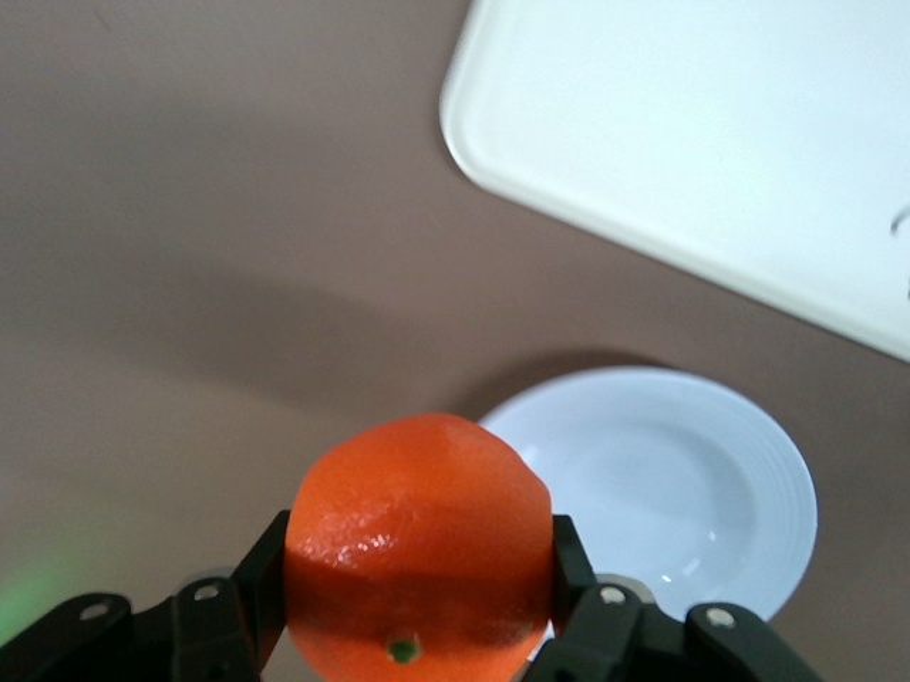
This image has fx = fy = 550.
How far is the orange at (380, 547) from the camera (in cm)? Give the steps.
True span ~ 6.5 cm
Opposite edges: (286, 547), (550, 547)
Span in pixels = 550 - 286 = 264 px
Distance = focal length * true span / span in pixels = 550 * 6.5 / 264 = 13.5 cm
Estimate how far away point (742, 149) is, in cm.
26.6
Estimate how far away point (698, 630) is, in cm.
10.0
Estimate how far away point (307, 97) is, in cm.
27.5
